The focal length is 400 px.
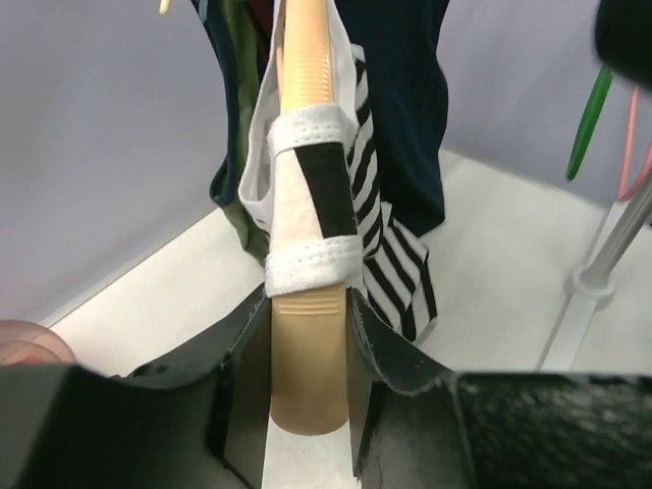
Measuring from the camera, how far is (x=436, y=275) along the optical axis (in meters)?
0.62

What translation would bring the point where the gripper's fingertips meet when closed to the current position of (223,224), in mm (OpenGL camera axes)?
(-180, 62, -590)

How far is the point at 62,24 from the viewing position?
0.48 m

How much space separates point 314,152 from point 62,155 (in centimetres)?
55.3

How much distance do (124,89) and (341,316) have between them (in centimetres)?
59.0

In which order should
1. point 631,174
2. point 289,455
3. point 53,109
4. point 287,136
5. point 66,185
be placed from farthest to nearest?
point 631,174 > point 66,185 > point 53,109 > point 287,136 > point 289,455

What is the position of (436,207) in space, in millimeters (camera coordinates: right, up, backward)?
(169, 63, -602)

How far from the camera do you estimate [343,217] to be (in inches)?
5.22

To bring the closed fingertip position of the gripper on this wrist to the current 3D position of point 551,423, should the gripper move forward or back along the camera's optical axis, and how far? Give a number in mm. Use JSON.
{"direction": "back", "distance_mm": 113}

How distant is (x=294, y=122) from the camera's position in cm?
14.0

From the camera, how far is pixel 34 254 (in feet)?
1.92

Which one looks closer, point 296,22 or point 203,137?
point 296,22

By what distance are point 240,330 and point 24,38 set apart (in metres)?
0.55

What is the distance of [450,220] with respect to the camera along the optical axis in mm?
692

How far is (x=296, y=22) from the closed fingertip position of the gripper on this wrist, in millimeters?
107

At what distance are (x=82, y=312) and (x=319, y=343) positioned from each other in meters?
0.68

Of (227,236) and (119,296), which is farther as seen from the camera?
(227,236)

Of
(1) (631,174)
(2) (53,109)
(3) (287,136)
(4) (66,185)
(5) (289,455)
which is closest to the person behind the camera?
(5) (289,455)

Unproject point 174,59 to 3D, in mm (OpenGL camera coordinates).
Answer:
(-226, 286, -600)

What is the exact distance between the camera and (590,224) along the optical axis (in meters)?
0.66

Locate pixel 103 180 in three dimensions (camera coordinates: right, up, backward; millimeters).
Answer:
(-338, 105, -609)

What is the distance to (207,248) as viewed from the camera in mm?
704

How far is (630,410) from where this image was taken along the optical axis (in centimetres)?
3.7

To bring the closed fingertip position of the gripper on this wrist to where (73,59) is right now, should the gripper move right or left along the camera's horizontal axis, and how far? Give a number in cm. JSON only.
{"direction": "left", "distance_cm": 31.4}

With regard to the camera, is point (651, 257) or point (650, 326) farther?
point (651, 257)

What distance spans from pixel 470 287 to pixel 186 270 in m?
0.46

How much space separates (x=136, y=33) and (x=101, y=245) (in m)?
0.33
